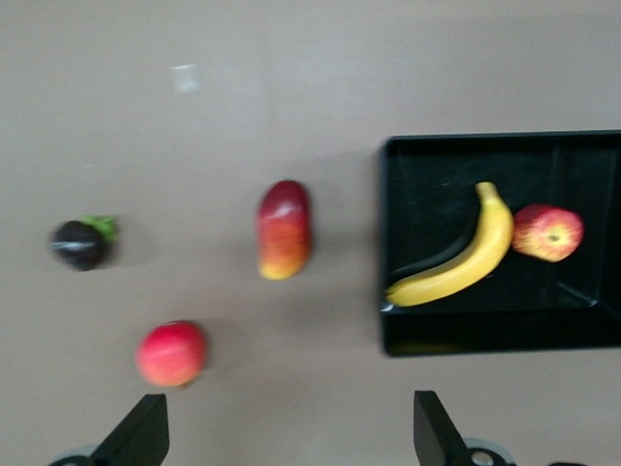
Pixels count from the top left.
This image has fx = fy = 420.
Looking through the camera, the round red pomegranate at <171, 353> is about 0.502 m away.
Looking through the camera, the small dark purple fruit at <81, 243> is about 0.484 m away.
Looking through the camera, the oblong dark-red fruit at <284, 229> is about 0.472 m away.
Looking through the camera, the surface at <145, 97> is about 0.498 m away.
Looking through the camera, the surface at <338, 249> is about 0.536 m away.
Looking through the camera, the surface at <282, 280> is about 0.544 m away.
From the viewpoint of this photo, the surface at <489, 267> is 0.503 m away.
